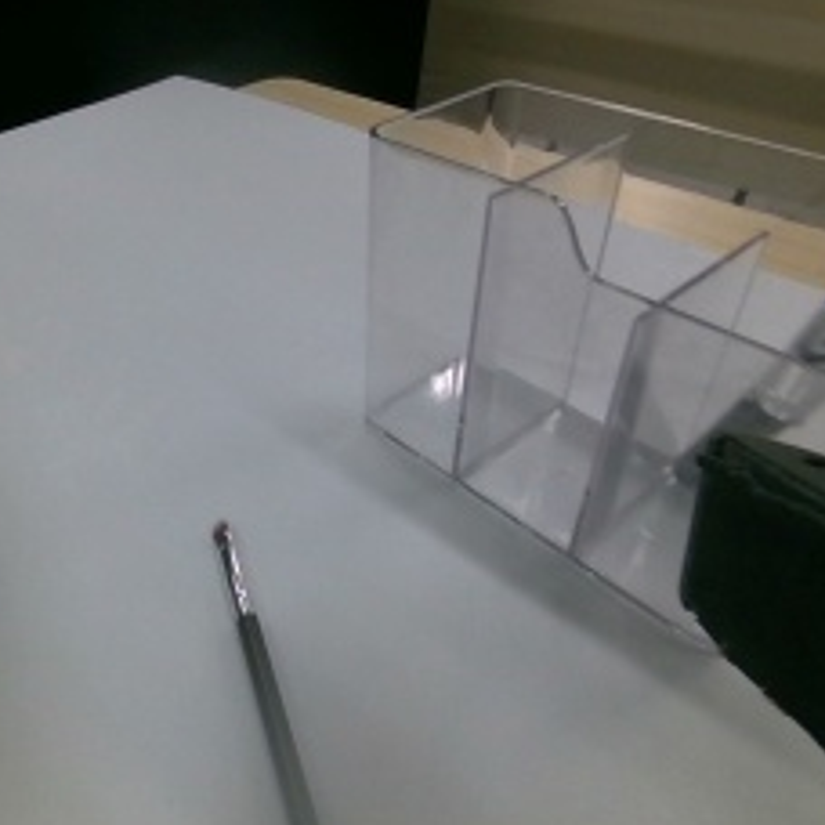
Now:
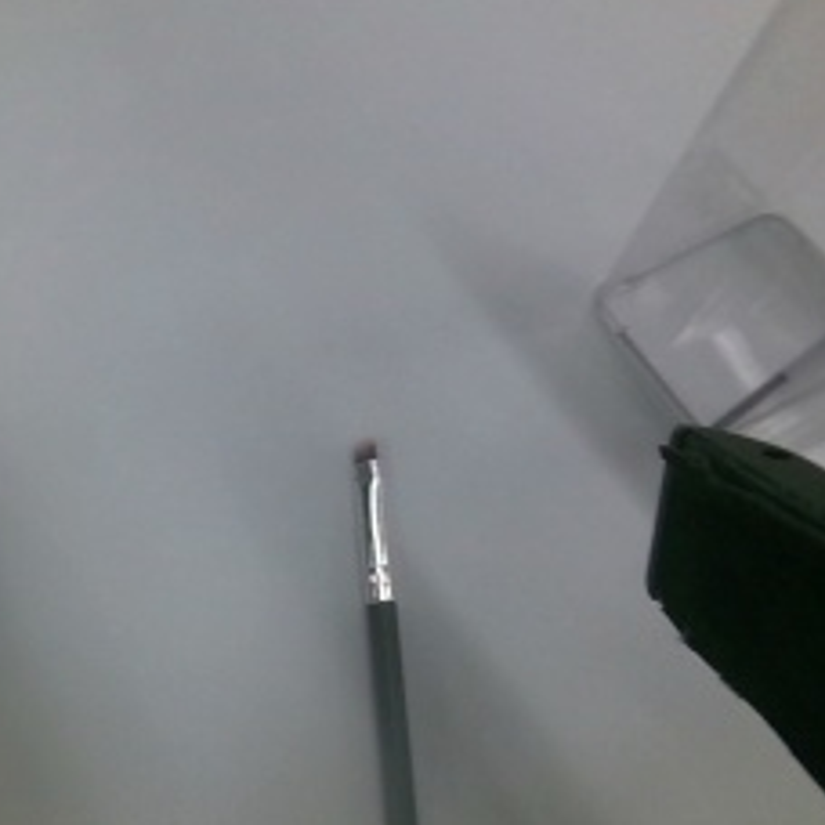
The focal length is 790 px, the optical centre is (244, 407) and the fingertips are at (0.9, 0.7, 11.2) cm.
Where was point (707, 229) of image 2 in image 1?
[423, 368]
